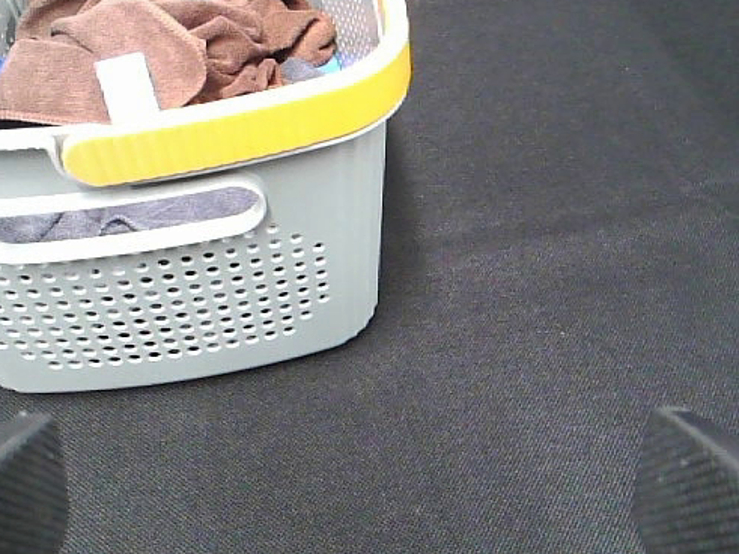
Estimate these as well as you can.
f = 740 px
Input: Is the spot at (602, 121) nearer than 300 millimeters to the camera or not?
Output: No.
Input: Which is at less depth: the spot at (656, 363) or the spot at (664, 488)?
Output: The spot at (664, 488).
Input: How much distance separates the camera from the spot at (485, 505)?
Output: 377 millimeters.
